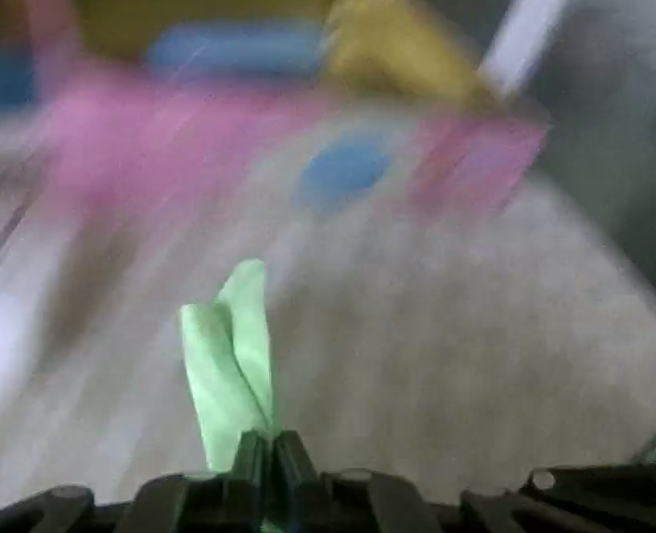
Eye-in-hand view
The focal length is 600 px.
<question>which is nearer, the point at (600, 332) or the point at (304, 435)</question>
<answer>point at (304, 435)</answer>
<question>Between the point at (304, 435) and the point at (133, 340), how far is it in cm? Just the number.</question>
<answer>7.6</answer>
<question>Measure how far the point at (530, 104) and the point at (581, 435) are from each other. Answer in cm. Just the number.</question>
<answer>39.9</answer>
<question>the depth at the point at (581, 435) in cm? Just the number.</question>
<answer>28.3</answer>
<question>For this photo, is the point at (391, 295) or the point at (52, 462) closer to the camera?</question>
<answer>point at (52, 462)</answer>
<question>What distance separates the point at (133, 340) from the camera in cm? Just the number.</question>
<answer>22.3</answer>
<question>Give the depth of the point at (530, 104) relative to the camera. Answer in cm. Just the number.</question>
<answer>58.1</answer>
